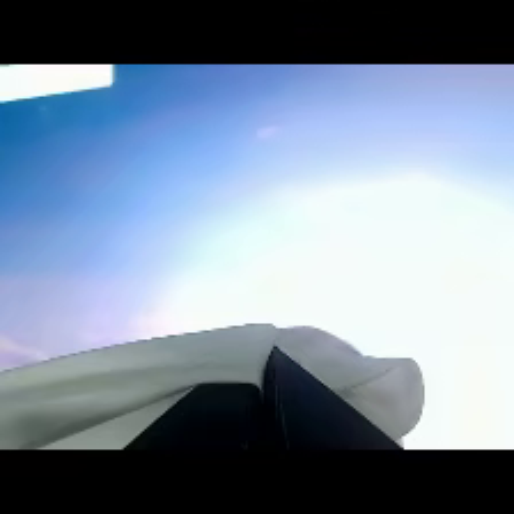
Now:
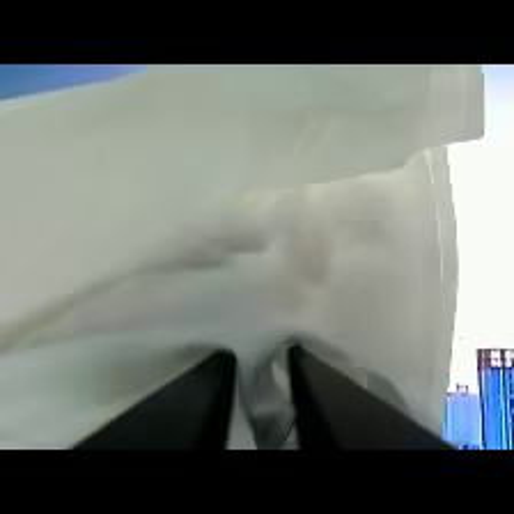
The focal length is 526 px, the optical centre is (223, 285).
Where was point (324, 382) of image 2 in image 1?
on the gripper
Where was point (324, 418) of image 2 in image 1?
on the gripper
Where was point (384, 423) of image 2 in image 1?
on the gripper
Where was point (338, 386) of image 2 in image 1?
on the gripper
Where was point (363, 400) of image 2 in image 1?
on the gripper
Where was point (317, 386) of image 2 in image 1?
on the gripper
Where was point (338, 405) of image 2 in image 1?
on the gripper
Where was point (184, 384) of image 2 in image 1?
on the gripper
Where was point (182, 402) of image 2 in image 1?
on the gripper
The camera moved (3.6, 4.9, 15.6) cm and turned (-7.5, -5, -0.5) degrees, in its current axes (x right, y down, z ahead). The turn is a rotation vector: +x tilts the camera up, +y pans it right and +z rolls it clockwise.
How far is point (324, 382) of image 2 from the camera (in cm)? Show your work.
In image 1: it moves with the camera, so can't triangulate
Estimated depth ≈ 14.0 cm
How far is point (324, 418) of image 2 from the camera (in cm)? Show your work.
In image 1: it moves with the camera, so can't triangulate
Estimated depth ≈ 12.3 cm
